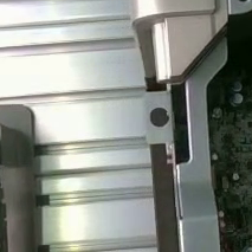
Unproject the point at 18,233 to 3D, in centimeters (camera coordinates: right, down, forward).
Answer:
(-8.4, 8.4, 36.8)

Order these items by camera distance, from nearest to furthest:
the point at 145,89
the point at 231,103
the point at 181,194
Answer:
1. the point at 181,194
2. the point at 231,103
3. the point at 145,89

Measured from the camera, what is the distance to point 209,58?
0.221 meters

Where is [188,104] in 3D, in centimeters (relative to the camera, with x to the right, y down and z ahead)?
(3.0, -1.0, 22.0)

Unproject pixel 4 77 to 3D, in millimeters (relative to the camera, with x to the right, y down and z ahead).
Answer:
(-95, -37, 392)

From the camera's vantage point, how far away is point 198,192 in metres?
0.208

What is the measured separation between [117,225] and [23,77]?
0.457 ft

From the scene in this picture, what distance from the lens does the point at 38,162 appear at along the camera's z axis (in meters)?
0.381

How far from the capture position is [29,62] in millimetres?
391

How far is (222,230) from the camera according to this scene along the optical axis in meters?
0.337

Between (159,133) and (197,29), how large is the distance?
49 mm

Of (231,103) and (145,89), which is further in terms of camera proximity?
(145,89)

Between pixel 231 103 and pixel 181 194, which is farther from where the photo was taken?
pixel 231 103

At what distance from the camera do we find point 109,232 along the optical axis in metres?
0.368

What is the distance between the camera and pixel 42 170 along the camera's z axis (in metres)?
0.380

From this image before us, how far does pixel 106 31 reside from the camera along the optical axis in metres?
0.387

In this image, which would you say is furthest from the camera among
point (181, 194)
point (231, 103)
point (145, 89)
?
point (145, 89)

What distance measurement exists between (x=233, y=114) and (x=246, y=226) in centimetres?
8.6

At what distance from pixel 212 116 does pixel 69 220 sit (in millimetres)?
139

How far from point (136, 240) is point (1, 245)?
0.331ft

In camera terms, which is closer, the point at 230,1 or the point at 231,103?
the point at 230,1

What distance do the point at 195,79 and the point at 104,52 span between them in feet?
0.577

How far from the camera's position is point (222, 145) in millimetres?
349
